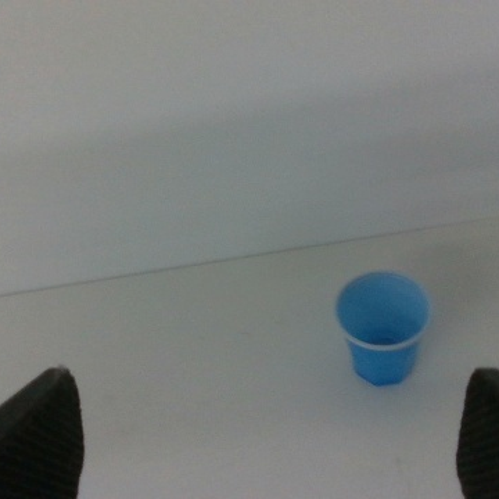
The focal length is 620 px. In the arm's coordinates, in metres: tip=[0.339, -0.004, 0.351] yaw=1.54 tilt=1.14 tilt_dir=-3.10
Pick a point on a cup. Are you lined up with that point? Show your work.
Cup: pixel (383, 305)
Spot straight below the gripper: below the image
Error right in the image: about 0.061 m
Error up in the image: about 0.258 m
Image right, in the arm's axes = (cos(yaw), sin(yaw)) = (cos(1.54), sin(1.54)) = (0.031, 1.000)
Image up, in the arm's axes = (-sin(yaw), cos(yaw)) = (-1.000, 0.031)
Move = error right * image right + error up * image up = 0.061 * (0.031, 1.000) + 0.258 * (-1.000, 0.031) = (-0.256, 0.069) m
Goal = tip + move = (0.339, -0.004) + (-0.256, 0.069) = (0.083, 0.065) m
Length of the move = sqrt((-0.256)^2 + 0.069^2) = 0.265 m
Lined up (within 0.02 m)? 0.265 >= 0.02, so no
